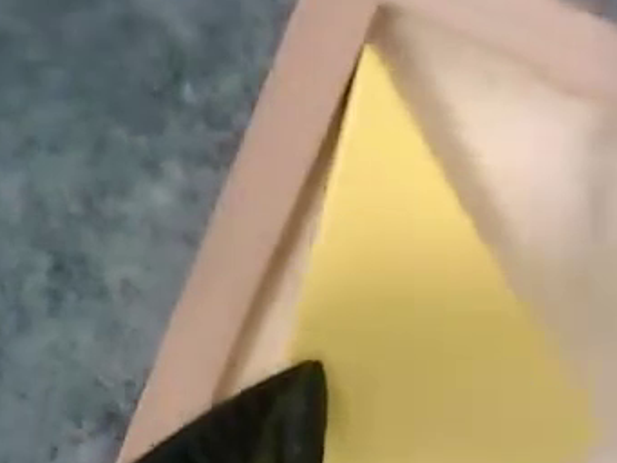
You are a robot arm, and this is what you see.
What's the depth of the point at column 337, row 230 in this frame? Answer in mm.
110
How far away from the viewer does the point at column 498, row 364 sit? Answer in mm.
118
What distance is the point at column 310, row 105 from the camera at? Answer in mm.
103
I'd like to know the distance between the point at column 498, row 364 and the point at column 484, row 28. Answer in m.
0.048
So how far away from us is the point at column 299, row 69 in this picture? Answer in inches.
4.0
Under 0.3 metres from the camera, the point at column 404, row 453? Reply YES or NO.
YES
